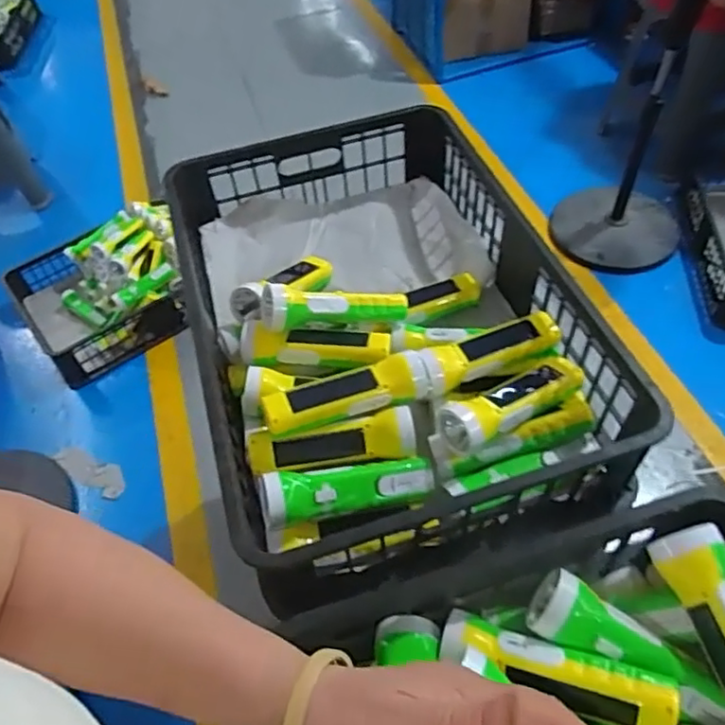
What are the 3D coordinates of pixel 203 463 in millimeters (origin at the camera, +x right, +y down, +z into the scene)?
(-442, 281, 1732)

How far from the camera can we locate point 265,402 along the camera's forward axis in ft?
2.059

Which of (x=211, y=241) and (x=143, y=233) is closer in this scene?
(x=211, y=241)

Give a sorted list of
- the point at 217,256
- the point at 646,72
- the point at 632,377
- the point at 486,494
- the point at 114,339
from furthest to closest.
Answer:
the point at 646,72 → the point at 114,339 → the point at 217,256 → the point at 632,377 → the point at 486,494

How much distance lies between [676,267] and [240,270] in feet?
4.878

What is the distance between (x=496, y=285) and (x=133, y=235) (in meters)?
1.316

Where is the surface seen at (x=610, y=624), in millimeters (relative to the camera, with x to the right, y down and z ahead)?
(192, 203, 481)

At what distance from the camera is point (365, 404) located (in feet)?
2.129

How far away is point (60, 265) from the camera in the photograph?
193.1 centimetres

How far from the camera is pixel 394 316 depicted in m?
0.756

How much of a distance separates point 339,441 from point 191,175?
18.54 inches

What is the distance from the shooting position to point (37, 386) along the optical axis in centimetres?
183.5

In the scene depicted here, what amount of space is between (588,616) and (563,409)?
0.228 meters

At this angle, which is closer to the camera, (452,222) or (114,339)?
(452,222)

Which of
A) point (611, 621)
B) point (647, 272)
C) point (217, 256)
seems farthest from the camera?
point (647, 272)

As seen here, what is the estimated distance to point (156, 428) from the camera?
1741mm

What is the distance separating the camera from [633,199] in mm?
2020

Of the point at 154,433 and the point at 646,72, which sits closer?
the point at 154,433

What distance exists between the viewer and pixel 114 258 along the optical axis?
1.766 metres

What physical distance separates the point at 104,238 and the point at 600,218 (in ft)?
5.028

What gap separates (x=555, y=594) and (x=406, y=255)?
1.864 ft

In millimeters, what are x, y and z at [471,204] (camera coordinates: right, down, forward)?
(157, -226, 891)

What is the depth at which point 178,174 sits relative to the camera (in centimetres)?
87.5
